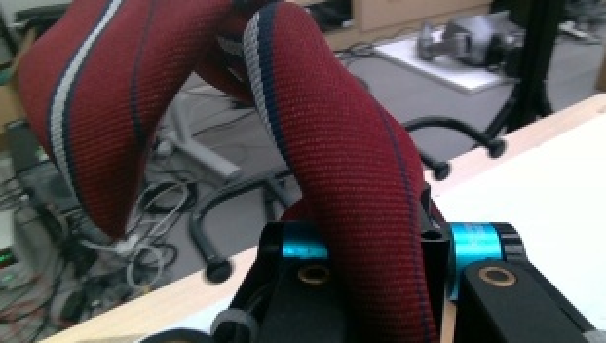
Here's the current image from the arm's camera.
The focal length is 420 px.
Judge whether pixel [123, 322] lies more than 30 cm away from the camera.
yes
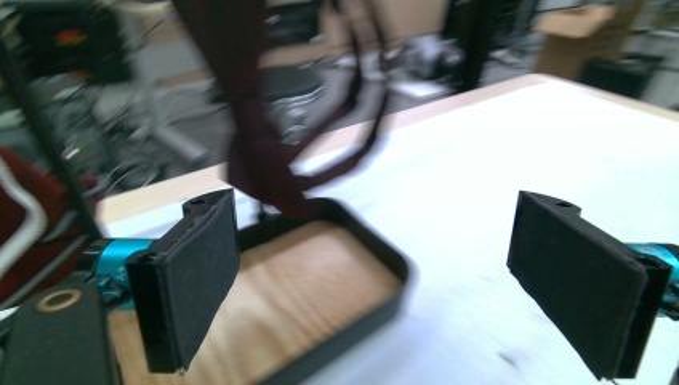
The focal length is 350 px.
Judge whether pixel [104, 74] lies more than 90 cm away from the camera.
yes
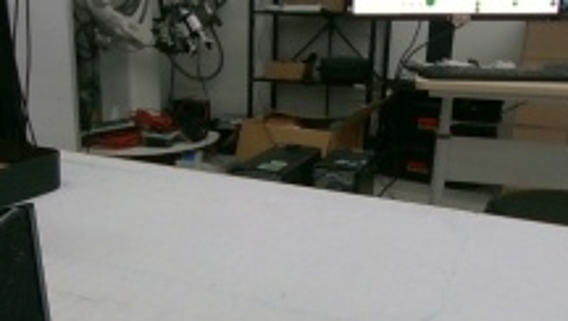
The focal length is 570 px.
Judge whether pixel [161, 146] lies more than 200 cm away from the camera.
yes
